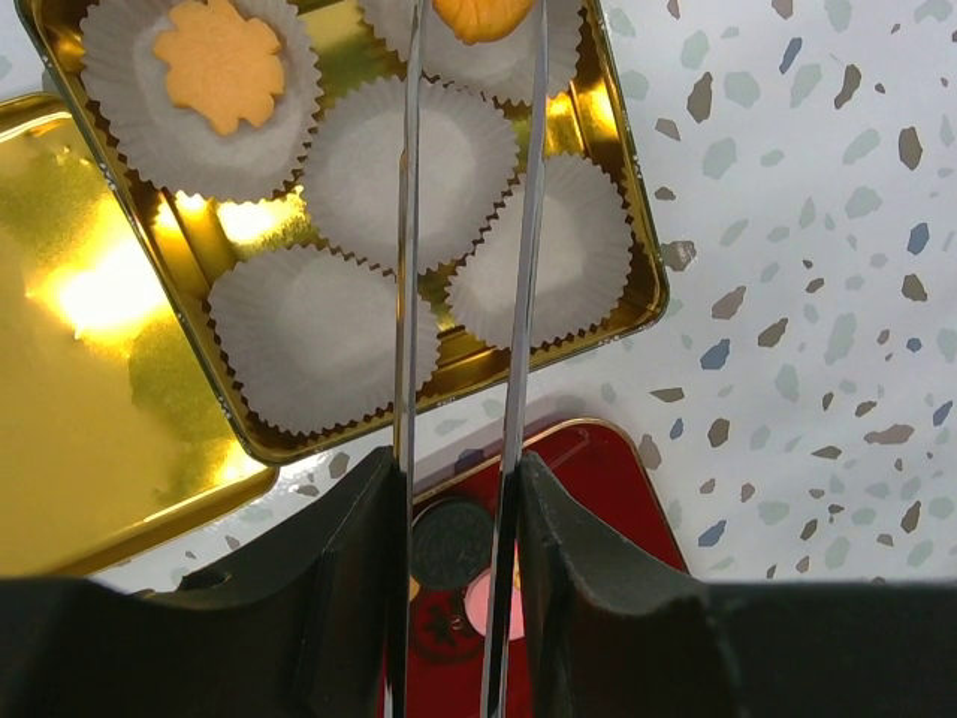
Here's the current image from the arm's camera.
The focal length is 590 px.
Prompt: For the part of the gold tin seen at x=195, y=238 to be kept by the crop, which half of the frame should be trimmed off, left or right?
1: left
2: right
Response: 2

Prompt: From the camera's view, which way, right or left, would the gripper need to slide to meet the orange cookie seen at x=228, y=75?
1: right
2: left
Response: 2

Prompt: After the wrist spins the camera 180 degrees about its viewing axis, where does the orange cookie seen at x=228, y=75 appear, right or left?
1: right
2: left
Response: 1

